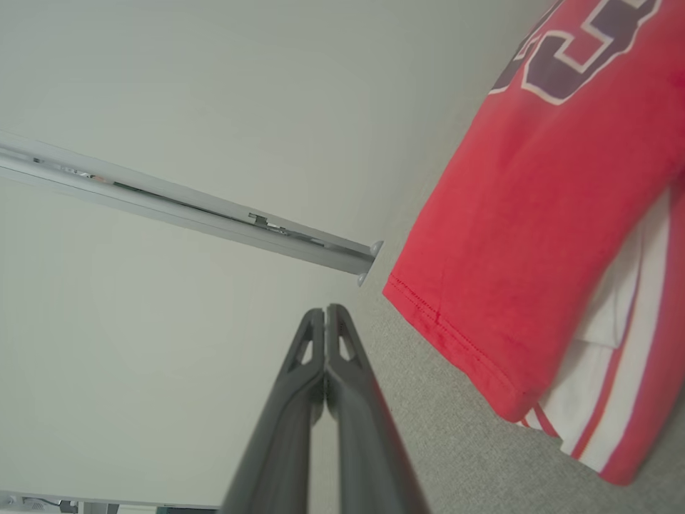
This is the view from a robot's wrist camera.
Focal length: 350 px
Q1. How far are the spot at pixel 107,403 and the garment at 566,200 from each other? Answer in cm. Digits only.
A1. 100.8

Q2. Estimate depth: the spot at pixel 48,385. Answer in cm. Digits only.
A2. 74.8

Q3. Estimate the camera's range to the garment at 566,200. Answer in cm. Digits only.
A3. 13.8

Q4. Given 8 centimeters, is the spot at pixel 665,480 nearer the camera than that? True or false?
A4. False.

